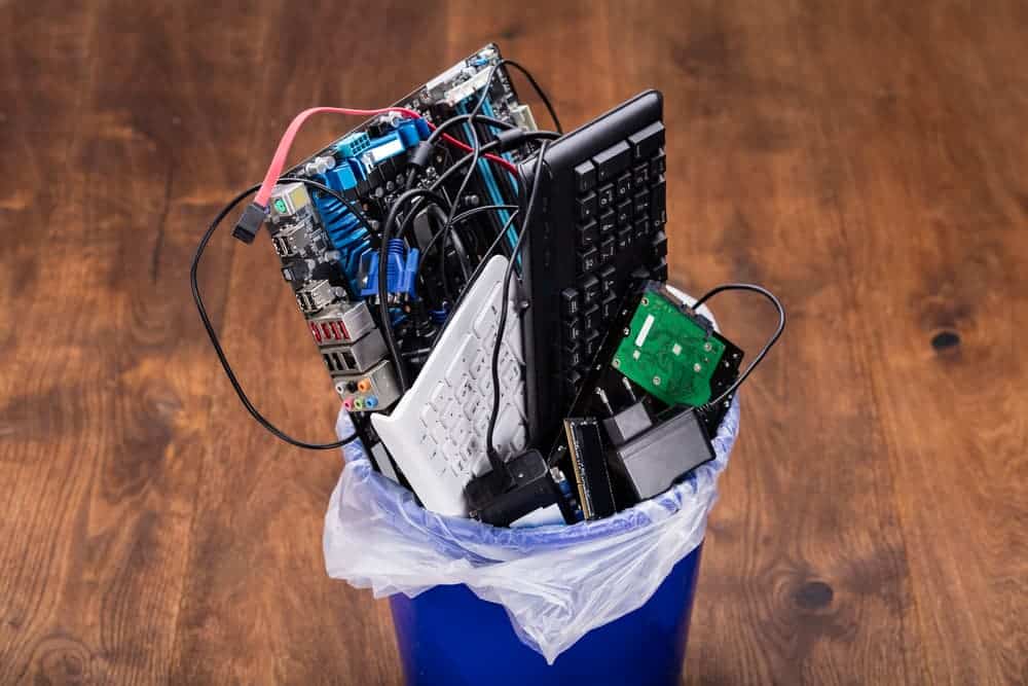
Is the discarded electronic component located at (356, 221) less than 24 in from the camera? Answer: No
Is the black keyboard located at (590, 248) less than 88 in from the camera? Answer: Yes
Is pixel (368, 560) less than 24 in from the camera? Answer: No
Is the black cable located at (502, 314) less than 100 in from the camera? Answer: Yes
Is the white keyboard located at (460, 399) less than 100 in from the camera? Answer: Yes
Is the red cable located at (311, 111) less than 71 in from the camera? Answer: Yes
